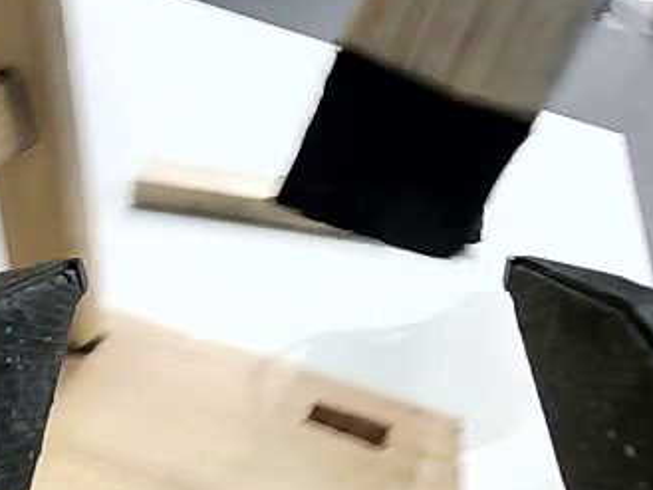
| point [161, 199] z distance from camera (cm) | 36.3 |
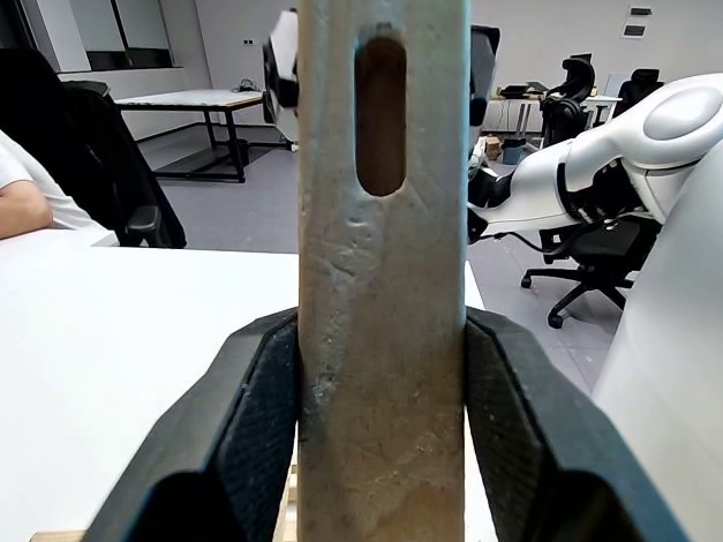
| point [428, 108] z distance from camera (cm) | 8.1 |
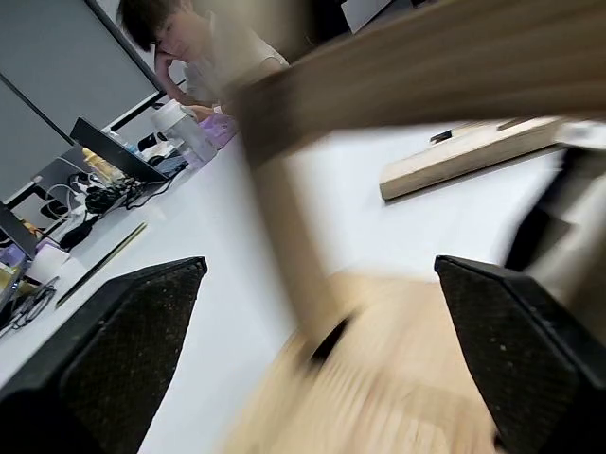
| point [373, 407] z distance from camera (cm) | 12.8 |
